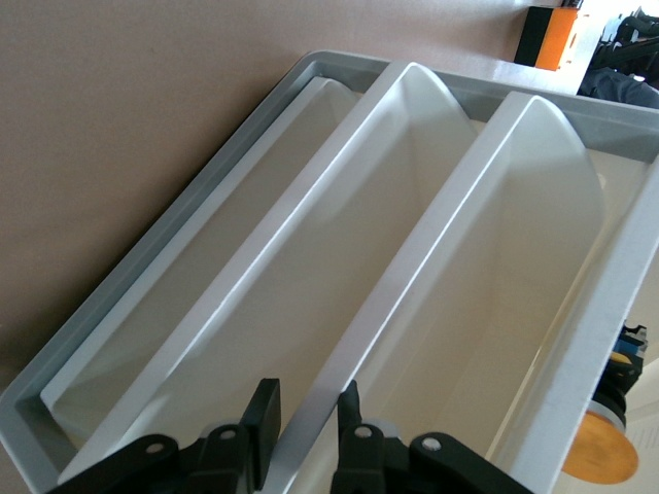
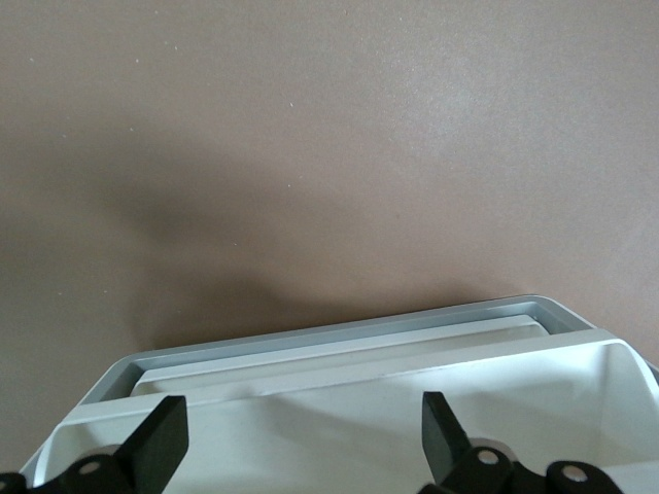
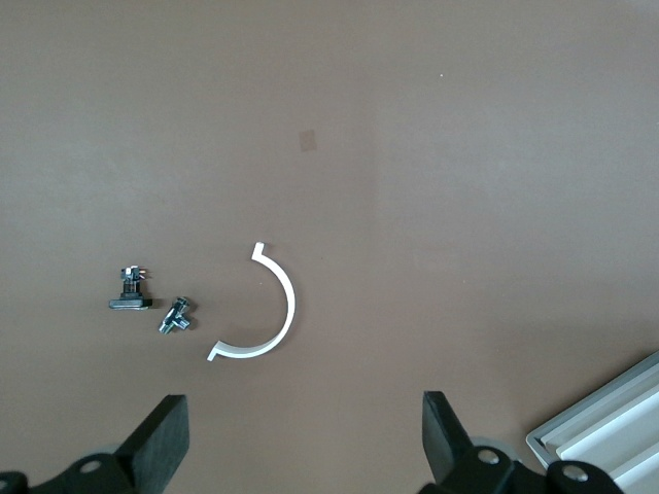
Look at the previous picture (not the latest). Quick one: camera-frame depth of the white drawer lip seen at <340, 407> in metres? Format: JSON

{"answer_m": 0.168}

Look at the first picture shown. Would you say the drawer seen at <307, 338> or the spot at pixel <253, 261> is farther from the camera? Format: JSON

{"answer": "drawer seen at <307, 338>"}

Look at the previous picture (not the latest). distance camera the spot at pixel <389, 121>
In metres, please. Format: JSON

{"answer_m": 0.225}

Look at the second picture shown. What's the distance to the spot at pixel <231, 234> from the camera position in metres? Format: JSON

{"answer_m": 0.243}

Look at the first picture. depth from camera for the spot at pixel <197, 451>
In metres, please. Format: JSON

{"answer_m": 0.115}

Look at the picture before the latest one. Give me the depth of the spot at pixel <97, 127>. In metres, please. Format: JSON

{"answer_m": 0.222}

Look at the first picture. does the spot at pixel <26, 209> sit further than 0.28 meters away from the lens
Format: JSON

{"answer": false}

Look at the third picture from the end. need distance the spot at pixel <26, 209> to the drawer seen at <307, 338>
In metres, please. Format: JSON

{"answer_m": 0.143}

